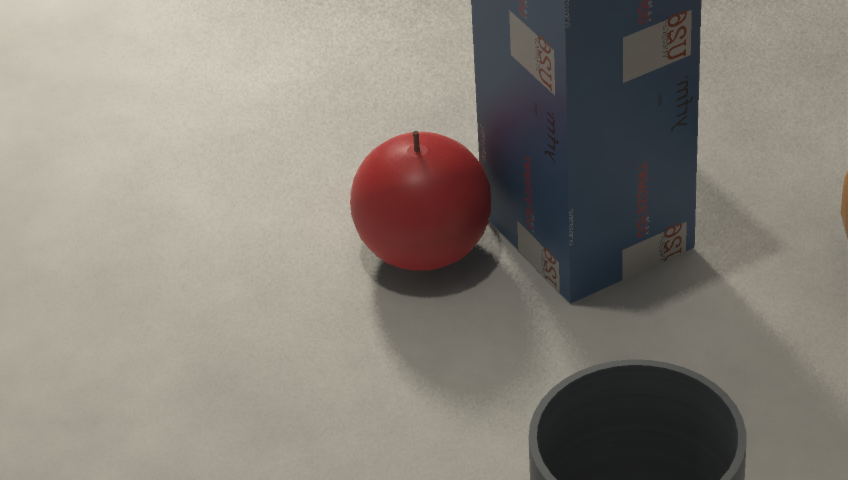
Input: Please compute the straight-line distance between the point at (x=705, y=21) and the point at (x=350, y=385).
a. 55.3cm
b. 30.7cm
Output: b
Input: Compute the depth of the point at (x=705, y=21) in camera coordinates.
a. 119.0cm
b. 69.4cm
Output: a
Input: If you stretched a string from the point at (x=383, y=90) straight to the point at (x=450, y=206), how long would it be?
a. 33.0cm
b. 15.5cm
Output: b
